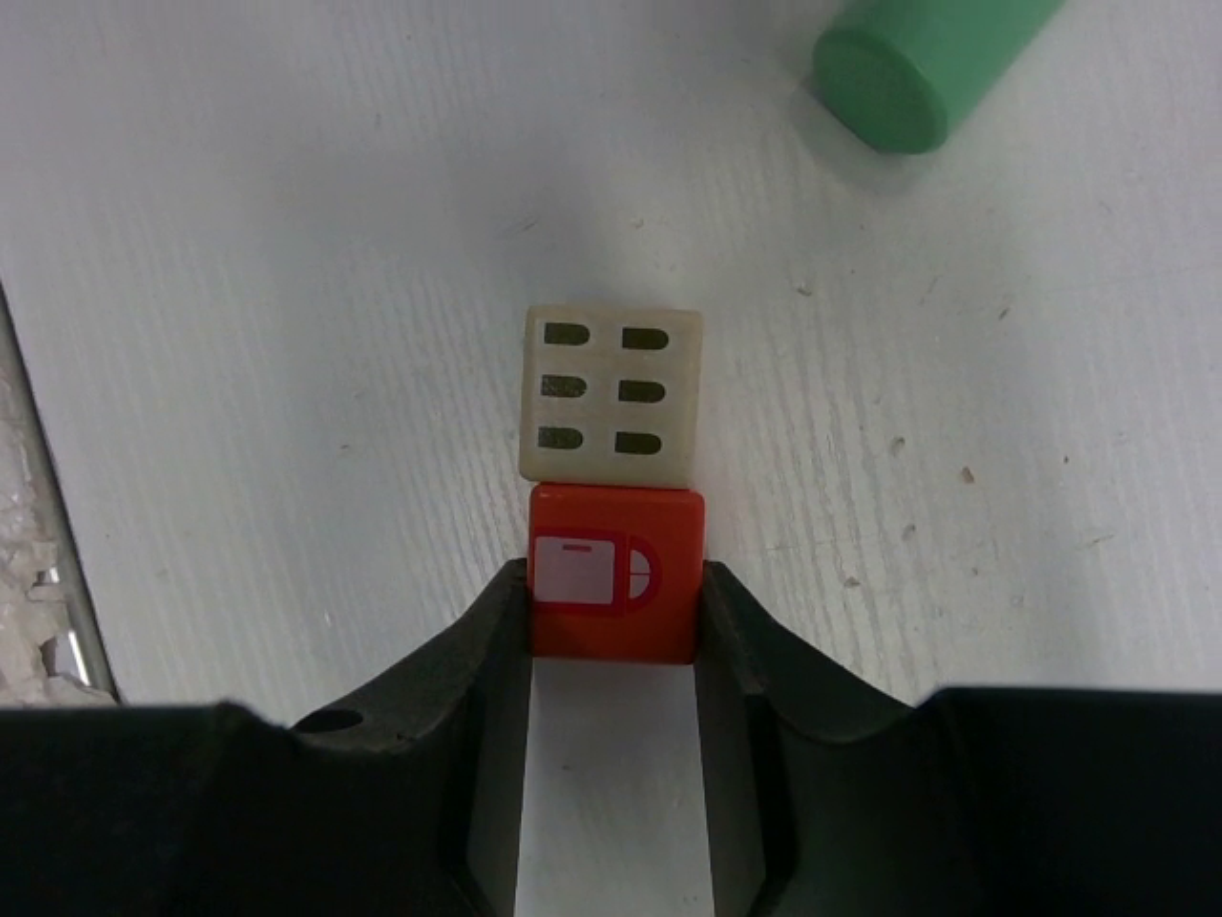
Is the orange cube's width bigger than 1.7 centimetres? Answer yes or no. yes
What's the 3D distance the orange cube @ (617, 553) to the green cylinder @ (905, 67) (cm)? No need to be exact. 9
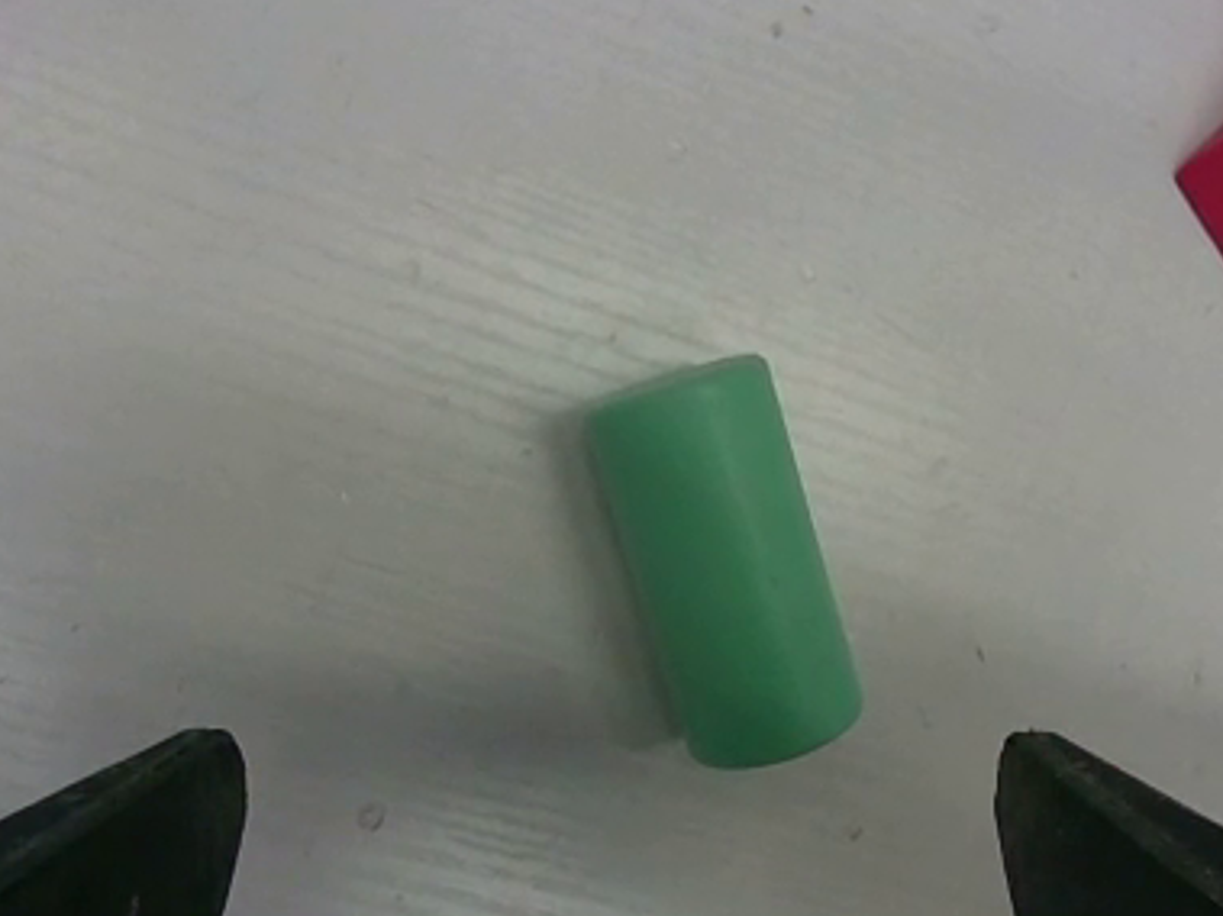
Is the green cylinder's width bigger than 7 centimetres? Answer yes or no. no
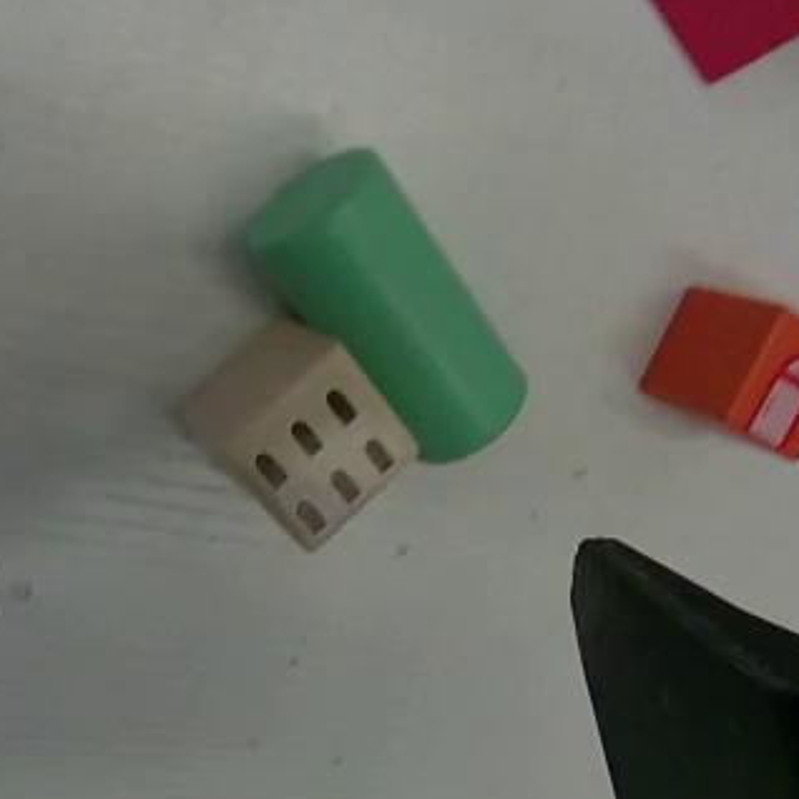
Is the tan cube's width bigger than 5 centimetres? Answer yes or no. no
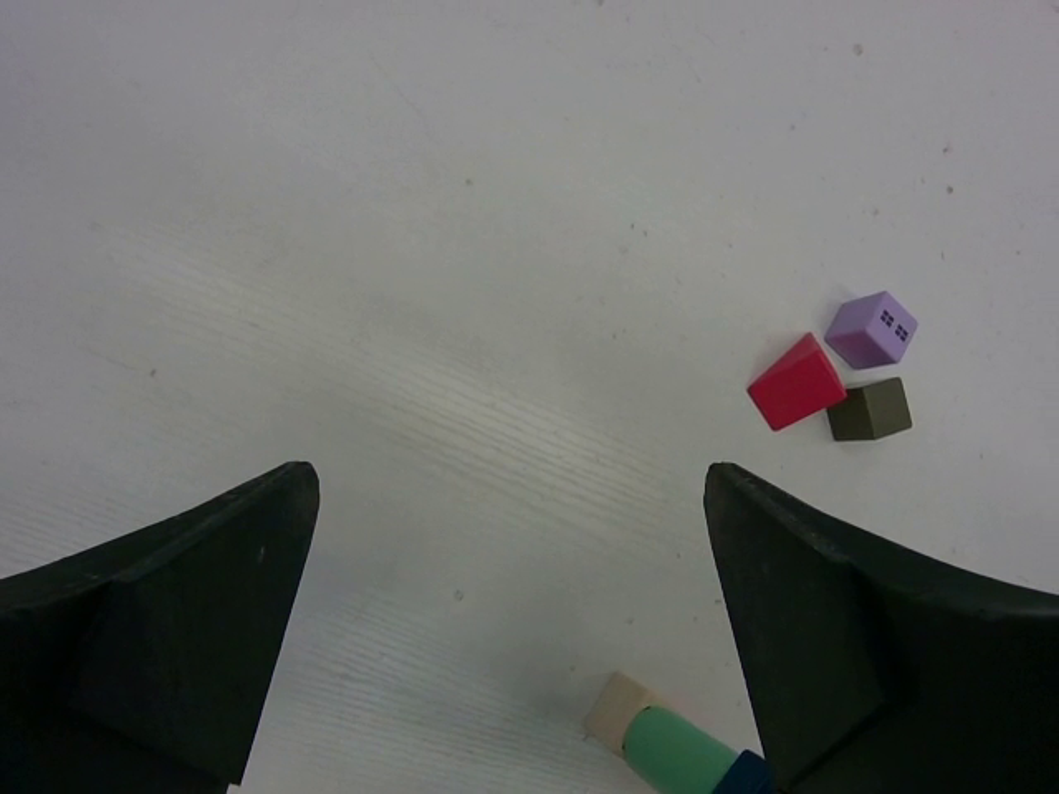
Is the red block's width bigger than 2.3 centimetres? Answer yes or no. yes
